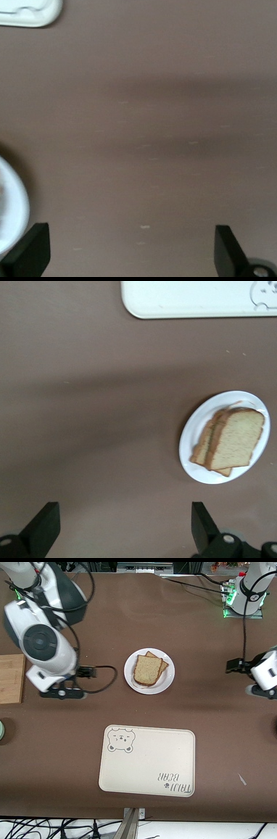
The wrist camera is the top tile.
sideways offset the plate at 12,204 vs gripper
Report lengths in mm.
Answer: Left by 202 millimetres.
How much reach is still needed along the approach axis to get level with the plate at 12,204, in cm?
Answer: 25.6 centimetres.
